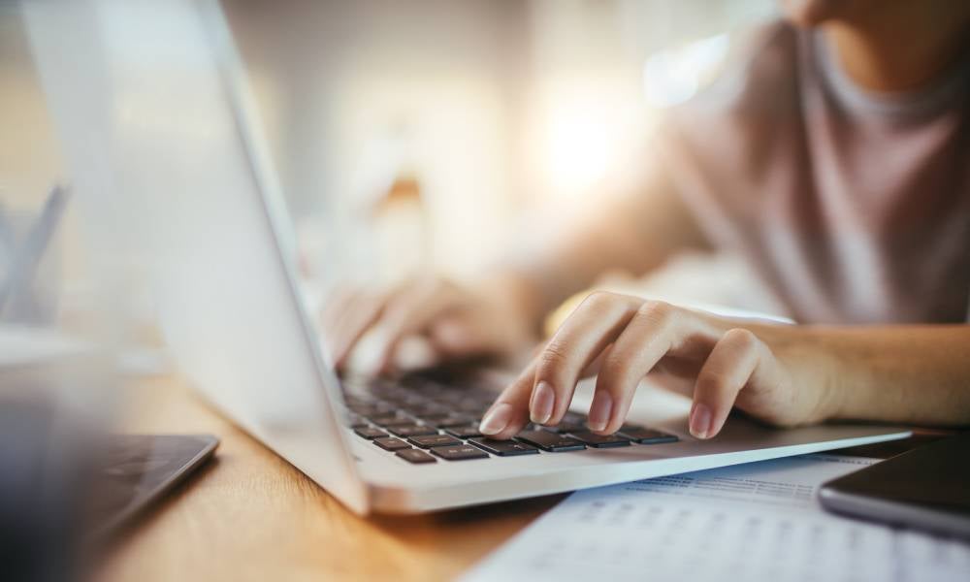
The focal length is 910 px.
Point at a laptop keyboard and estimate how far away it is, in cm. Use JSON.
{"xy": [456, 421], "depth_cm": 40.2}
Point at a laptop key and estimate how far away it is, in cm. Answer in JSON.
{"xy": [504, 447], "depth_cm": 33.7}
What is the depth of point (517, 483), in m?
0.30
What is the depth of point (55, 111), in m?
0.34
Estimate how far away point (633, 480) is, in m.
0.33
